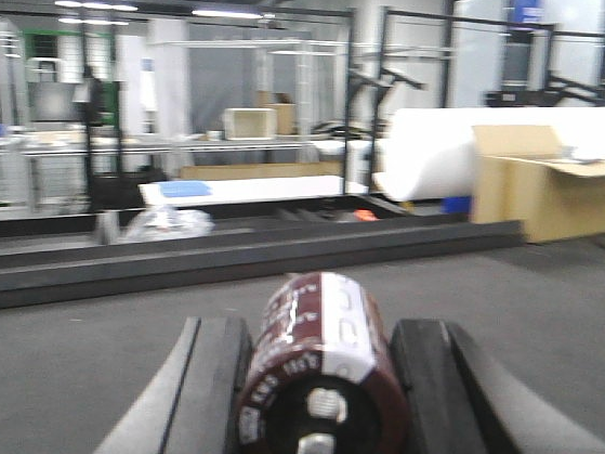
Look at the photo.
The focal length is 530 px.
range to the spot at (422, 225) (m):
1.706
the spot at (225, 416) z-depth (m):
0.085
closer to viewer the spot at (384, 409) vs the spot at (551, 295):
spot at (384, 409)
the spot at (125, 307) vs the spot at (51, 347) closest:
spot at (51, 347)
distance between the spot at (422, 225) and the spot at (384, 409) (m):
1.659
